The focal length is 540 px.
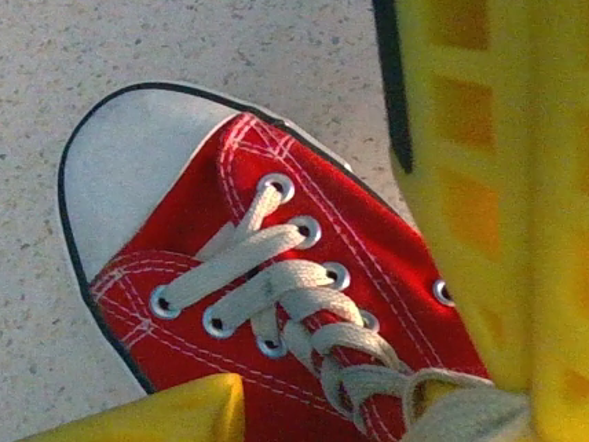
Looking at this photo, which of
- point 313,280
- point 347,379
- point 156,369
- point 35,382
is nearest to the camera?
point 347,379

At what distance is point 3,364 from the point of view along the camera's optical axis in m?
0.199

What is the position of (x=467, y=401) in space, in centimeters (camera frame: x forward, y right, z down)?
(7.6, 2.5, 2.6)

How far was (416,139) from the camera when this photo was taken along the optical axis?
0.066m

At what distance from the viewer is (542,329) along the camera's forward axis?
56 mm

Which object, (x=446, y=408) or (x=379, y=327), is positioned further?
(x=379, y=327)

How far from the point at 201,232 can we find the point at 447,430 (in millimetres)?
96

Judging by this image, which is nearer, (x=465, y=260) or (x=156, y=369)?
(x=465, y=260)

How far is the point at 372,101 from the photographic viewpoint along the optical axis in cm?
19.6

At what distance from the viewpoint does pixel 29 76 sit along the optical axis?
24.9cm

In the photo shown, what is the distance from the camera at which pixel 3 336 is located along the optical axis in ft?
0.666

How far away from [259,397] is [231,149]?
0.068 meters

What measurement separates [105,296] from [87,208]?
27 mm

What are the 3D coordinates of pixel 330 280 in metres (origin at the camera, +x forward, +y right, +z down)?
(0.130, 0.009, 0.014)

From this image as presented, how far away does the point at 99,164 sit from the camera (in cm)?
16.3

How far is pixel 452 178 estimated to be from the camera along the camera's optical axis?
63 mm

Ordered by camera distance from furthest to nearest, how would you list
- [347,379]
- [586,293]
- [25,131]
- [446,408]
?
1. [25,131]
2. [347,379]
3. [446,408]
4. [586,293]

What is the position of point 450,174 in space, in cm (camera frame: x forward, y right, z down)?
(6.3, 1.9, -0.6)

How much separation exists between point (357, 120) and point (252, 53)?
0.186ft

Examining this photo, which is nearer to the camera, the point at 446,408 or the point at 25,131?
the point at 446,408

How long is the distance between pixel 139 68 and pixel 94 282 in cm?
11.3

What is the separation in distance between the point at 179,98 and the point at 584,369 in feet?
0.454

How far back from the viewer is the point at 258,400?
0.460 feet
